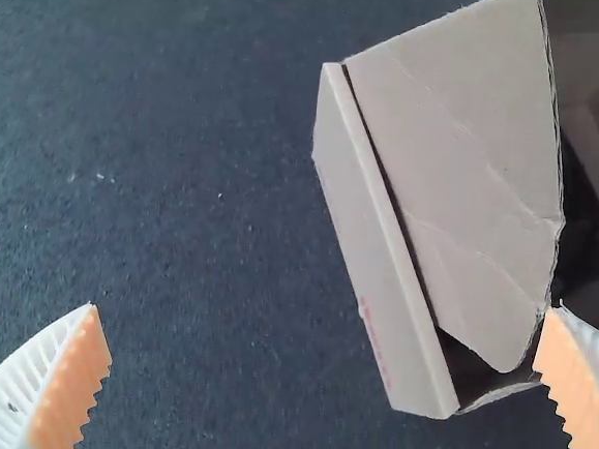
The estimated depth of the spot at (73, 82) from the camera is 0.288 m.
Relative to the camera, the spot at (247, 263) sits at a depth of 0.262 m.
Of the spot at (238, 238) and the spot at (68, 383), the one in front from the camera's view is the spot at (68, 383).
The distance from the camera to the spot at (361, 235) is 0.218 m.
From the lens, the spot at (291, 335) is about 0.253 m away.
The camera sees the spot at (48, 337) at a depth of 0.111 m.
